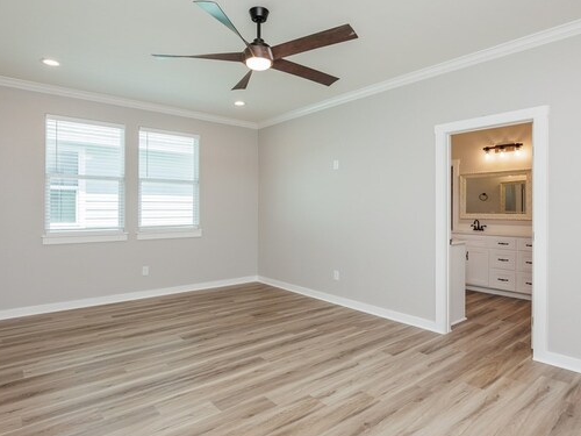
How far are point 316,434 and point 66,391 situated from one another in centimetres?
176

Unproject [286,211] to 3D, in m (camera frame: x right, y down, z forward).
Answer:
(-0.06, -0.11, 5.85)

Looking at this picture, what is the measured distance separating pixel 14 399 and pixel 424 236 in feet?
12.1

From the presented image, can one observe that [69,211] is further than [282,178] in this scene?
No

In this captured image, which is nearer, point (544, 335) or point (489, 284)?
point (544, 335)

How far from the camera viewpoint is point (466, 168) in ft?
20.0

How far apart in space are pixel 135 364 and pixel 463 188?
5366 millimetres

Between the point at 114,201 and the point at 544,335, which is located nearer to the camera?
the point at 544,335

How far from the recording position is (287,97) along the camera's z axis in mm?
4787

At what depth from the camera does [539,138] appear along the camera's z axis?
311 cm

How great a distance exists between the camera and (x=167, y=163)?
5506 mm

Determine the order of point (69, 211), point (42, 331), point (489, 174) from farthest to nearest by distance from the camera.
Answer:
point (489, 174) → point (69, 211) → point (42, 331)

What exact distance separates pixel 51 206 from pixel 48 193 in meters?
0.16

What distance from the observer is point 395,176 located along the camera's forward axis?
423 cm

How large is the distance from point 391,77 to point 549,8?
1.61 meters

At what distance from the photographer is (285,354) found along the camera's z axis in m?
3.30

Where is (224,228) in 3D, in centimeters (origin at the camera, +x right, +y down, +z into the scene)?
(-105, 16, 606)

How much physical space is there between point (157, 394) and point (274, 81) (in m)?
3.25

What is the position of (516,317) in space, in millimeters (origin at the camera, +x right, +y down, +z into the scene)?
(2561, 1128, 4311)

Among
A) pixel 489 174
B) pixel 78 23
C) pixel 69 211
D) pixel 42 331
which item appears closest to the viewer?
pixel 78 23

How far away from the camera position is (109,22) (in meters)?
2.90

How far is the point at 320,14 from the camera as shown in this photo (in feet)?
9.03

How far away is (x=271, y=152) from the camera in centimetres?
610
